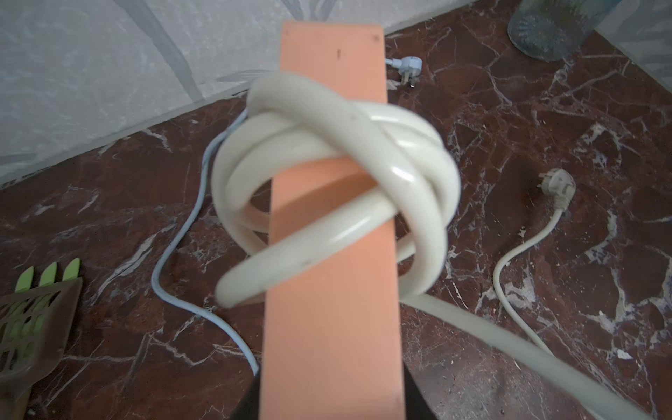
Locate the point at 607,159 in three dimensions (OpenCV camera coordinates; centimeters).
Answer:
(42.7, -7.2, 36.7)

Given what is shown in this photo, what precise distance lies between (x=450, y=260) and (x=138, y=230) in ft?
1.373

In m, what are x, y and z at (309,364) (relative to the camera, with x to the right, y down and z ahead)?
(-0.005, 0.031, 0.051)

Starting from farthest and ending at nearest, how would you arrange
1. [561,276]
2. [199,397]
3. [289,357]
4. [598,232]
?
[598,232] → [561,276] → [199,397] → [289,357]

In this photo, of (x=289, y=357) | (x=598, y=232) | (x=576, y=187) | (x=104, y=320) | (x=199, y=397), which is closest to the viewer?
(x=289, y=357)

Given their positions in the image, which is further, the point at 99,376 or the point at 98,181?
the point at 98,181

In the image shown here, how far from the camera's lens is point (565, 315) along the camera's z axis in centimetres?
29.2

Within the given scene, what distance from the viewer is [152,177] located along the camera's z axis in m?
0.341

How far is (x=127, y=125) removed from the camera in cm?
37.8

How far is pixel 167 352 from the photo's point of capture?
0.270 meters

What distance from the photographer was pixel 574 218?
33.3cm

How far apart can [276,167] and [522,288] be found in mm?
368

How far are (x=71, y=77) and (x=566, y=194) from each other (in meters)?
0.668

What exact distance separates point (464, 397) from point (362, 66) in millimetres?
334

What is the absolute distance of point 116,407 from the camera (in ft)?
0.826

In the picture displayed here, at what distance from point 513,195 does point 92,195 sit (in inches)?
23.71

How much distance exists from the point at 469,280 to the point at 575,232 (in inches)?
6.83

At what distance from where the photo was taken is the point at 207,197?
33.3 cm

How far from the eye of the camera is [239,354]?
27.1cm

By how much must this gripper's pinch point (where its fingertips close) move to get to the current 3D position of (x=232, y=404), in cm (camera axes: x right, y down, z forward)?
(-11.1, 14.9, 16.0)

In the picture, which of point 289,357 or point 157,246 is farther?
point 157,246

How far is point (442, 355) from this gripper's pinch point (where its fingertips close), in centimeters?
24.5

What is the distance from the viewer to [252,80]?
420mm

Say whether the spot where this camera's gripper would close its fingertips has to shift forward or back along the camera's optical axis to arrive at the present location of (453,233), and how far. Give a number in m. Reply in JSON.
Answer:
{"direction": "forward", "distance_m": 0.227}

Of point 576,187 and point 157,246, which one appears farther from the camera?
point 576,187

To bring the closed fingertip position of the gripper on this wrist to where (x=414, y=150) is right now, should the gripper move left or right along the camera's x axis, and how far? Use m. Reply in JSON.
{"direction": "right", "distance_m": 0.019}

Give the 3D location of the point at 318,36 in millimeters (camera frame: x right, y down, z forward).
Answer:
(-5, -47, 69)
